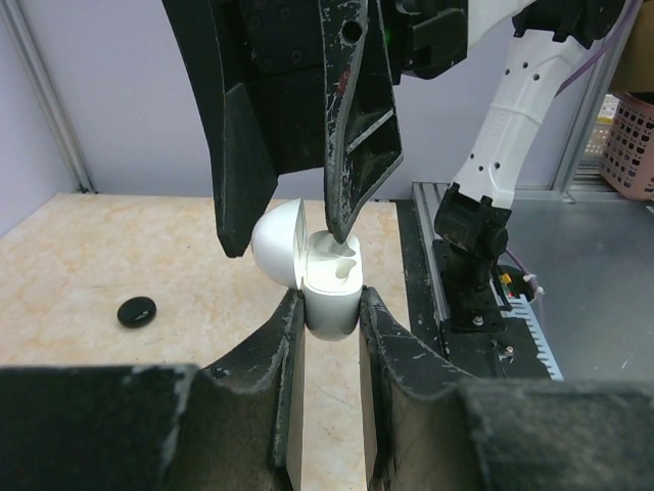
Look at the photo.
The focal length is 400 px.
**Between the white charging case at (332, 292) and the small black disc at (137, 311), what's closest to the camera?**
white charging case

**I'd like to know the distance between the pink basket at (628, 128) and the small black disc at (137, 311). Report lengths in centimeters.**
90.9

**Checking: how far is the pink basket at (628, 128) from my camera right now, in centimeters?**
75.2

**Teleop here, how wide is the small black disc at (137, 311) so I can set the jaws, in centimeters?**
4.9

